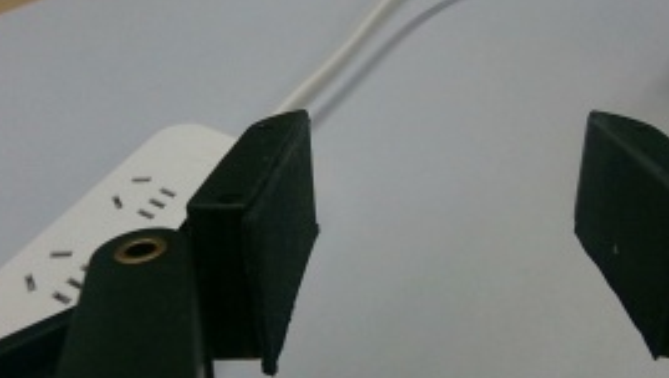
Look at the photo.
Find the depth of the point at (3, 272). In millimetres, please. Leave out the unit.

212

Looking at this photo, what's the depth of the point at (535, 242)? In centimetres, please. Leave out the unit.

24.8

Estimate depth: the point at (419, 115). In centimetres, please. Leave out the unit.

31.1

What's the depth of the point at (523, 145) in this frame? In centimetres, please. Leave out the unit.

29.1

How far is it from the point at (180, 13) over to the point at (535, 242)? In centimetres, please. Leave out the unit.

28.5

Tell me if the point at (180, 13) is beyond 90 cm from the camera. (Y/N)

N

